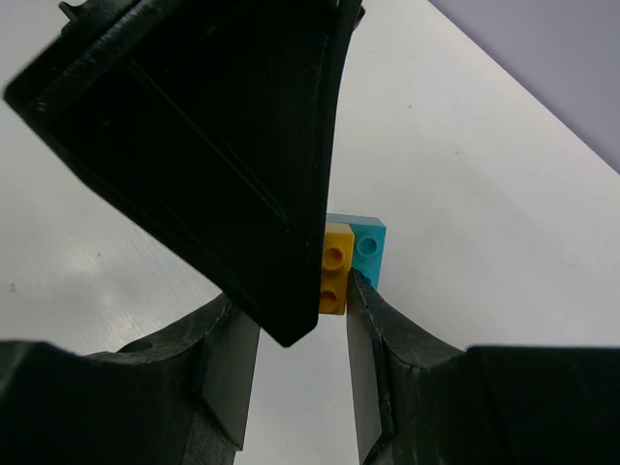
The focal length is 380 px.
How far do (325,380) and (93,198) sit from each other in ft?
1.001

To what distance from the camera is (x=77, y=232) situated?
0.388 m

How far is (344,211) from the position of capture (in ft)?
1.374

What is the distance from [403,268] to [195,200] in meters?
0.347

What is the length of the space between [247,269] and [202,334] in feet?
0.058

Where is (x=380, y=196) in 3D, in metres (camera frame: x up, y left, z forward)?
(0.039, -0.070, 0.428)

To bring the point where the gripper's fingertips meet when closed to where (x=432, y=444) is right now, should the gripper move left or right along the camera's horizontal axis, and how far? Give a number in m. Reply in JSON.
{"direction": "right", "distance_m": 0.019}

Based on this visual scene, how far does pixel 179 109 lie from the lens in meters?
0.076

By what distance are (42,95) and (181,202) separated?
3.1 centimetres

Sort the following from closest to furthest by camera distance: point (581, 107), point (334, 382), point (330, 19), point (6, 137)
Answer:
point (330, 19), point (334, 382), point (6, 137), point (581, 107)

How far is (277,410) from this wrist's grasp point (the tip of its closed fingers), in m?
0.256

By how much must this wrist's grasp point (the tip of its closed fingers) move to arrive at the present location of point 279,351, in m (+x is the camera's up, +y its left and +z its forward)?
(-0.099, 0.032, 0.221)

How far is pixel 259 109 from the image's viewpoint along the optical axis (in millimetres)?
79

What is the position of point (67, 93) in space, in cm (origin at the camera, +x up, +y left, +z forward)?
(2.3, 4.2, 6.3)

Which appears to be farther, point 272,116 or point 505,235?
point 505,235

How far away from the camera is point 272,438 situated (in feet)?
1.140

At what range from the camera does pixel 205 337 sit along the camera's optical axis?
81 mm

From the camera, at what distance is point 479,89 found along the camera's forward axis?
0.484 meters

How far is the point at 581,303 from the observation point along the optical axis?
413 millimetres

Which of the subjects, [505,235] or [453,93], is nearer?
[505,235]

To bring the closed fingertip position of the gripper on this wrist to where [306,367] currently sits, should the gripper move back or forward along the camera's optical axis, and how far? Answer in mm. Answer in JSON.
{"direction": "forward", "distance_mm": 219}

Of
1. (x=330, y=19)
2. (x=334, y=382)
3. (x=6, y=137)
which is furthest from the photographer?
(x=6, y=137)

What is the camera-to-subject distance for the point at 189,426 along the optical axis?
0.066 m

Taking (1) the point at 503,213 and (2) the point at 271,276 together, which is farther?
(1) the point at 503,213

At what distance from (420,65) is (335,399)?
412 millimetres

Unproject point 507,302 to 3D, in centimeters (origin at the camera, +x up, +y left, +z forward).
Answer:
(-7.7, -20.3, 40.5)

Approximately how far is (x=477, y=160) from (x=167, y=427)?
18.20 inches
